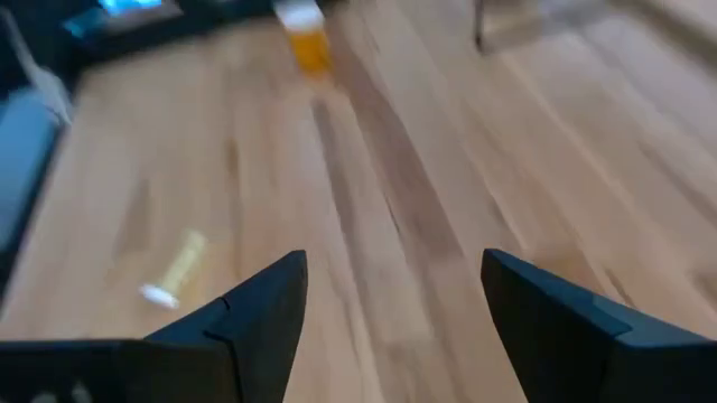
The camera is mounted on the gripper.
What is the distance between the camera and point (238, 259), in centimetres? 31.2
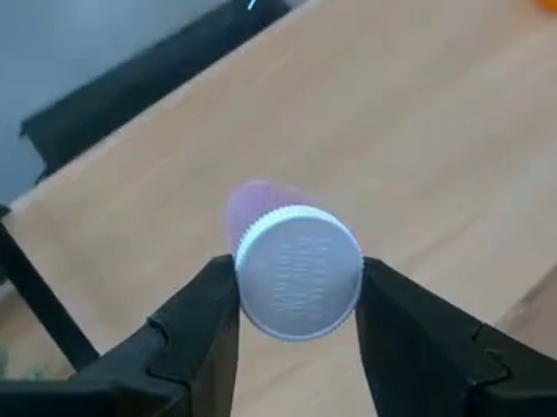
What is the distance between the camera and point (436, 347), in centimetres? 7.0
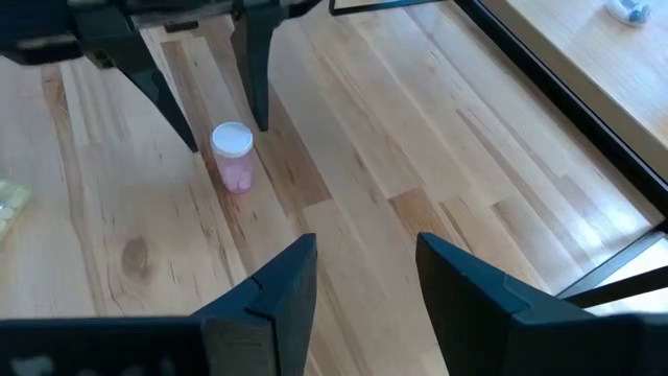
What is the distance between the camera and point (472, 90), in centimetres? 40.2
